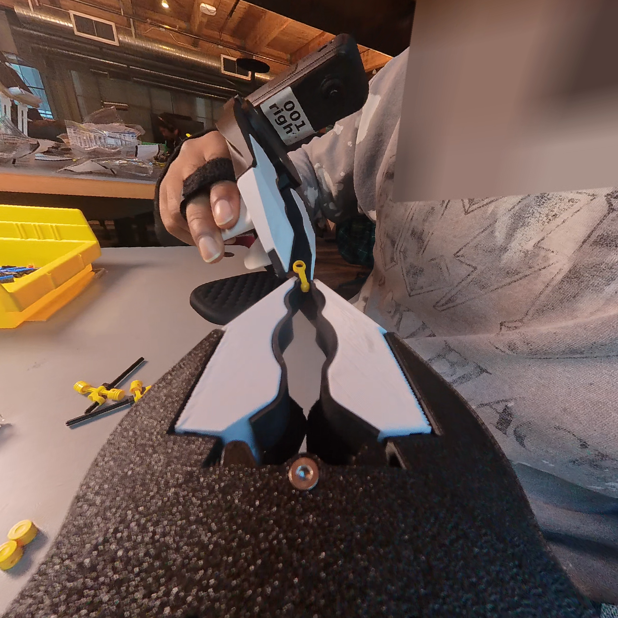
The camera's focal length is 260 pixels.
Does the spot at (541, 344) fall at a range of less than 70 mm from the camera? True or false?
false
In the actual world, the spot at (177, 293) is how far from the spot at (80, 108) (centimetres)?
663 cm
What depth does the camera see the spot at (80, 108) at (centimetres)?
458 cm
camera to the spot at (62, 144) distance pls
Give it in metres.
0.57 m
